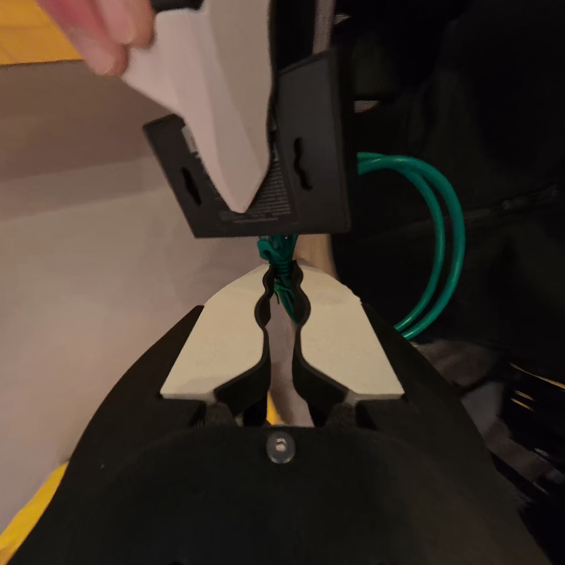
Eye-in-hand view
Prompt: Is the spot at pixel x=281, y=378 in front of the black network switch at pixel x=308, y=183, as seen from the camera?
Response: nope

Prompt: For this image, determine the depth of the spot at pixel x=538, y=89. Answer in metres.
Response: around 0.161 metres

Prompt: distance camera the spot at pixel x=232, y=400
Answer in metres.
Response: around 0.067 metres

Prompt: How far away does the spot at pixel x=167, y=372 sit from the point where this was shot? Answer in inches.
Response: around 2.7 inches

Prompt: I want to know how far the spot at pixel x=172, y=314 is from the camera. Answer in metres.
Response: around 0.311 metres

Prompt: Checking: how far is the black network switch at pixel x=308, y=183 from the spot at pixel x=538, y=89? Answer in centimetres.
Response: around 20.5 centimetres

